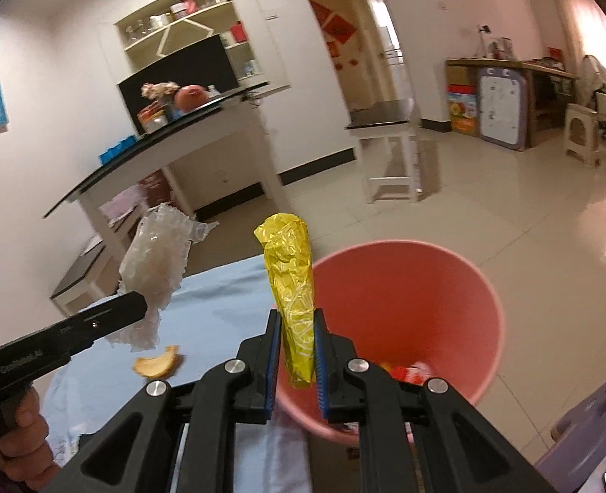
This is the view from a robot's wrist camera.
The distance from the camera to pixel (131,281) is 5.1 inches.
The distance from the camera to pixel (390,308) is 11.9 inches.
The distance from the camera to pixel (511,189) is 42.8 inches.
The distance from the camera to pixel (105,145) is 54.4 inches.
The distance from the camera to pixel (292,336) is 4.1 inches.
